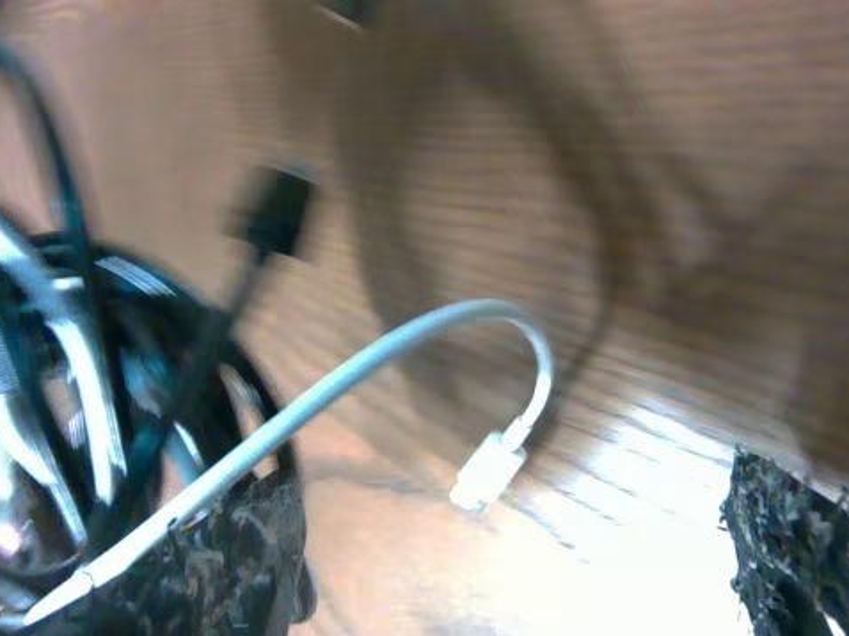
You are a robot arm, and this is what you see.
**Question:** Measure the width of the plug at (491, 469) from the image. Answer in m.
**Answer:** about 0.014 m

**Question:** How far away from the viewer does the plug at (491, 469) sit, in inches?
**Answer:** about 6.2 in

